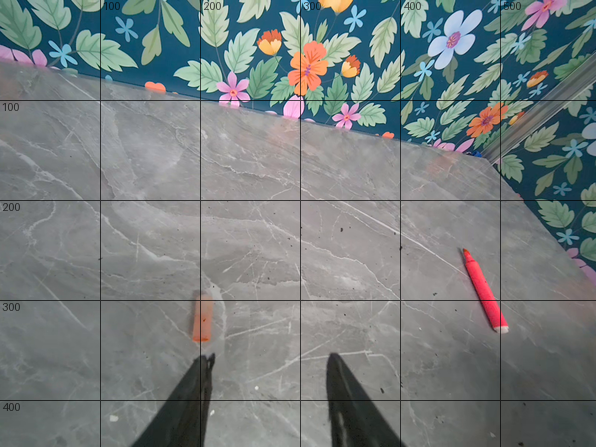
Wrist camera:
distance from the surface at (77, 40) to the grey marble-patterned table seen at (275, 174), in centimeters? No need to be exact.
34
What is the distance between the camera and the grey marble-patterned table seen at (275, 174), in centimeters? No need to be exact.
37
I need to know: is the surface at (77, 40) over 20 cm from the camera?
Yes.
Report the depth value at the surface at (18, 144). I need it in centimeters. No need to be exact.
24
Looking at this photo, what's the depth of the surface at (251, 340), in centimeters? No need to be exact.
23
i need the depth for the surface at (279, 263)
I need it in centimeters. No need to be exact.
29
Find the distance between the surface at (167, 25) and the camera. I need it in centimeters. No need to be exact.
35
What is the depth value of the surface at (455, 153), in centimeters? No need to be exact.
67
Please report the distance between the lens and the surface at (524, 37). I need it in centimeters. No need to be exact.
53
